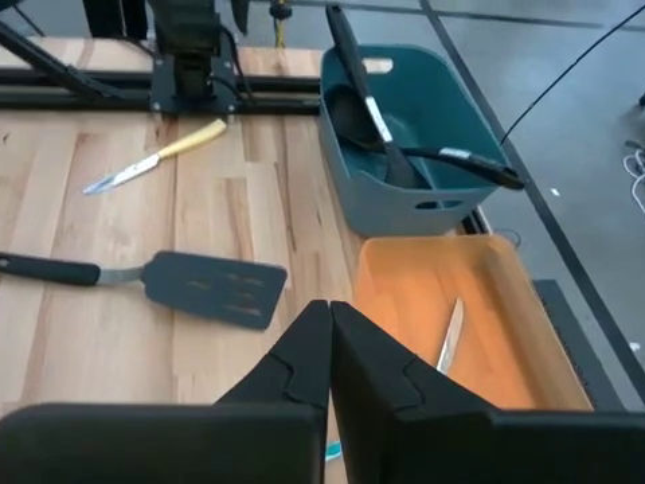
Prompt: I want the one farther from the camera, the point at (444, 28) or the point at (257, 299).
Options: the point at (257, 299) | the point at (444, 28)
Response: the point at (444, 28)

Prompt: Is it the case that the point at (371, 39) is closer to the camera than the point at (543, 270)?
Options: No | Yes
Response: No

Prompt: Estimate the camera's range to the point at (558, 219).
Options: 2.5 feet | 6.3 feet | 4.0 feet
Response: 6.3 feet

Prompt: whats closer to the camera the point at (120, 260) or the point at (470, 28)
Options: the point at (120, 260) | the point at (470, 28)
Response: the point at (120, 260)

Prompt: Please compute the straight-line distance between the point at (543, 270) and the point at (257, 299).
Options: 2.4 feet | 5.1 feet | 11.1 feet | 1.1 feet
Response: 5.1 feet

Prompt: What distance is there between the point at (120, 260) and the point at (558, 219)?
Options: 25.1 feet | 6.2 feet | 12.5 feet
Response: 6.2 feet

